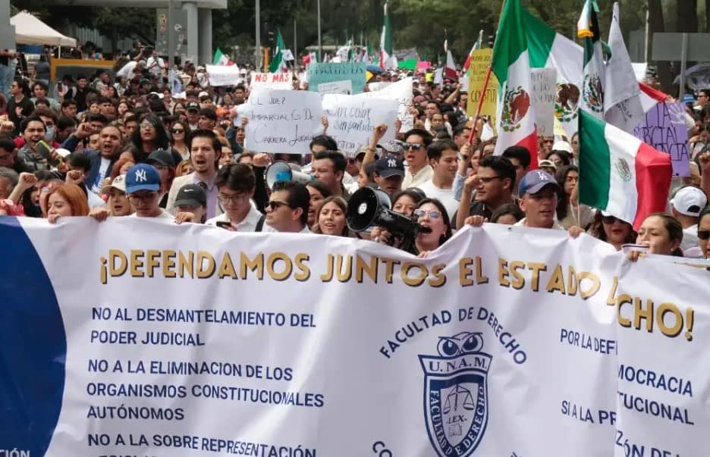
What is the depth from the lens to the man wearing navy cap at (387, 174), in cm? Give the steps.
Edge pixels: (391, 155), (391, 199)
Real span parallel to the image plane ≈ 30.3 cm
Span in pixels = 199 − 155 = 44 px
Focal length ≈ 1370 px
Distance = focal length × real span ÷ span in pixels = 1370 × 30.3 ÷ 44 = 943.4 cm
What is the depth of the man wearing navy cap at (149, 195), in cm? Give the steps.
Edge pixels: (129, 168), (173, 221)
Real span parallel to the image plane ≈ 35.1 cm
Span in pixels = √((173 − 129)² + (221 − 168)²) = 69 px
Distance = focal length × real span ÷ span in pixels = 1370 × 35.1 ÷ 69 = 696.9 cm
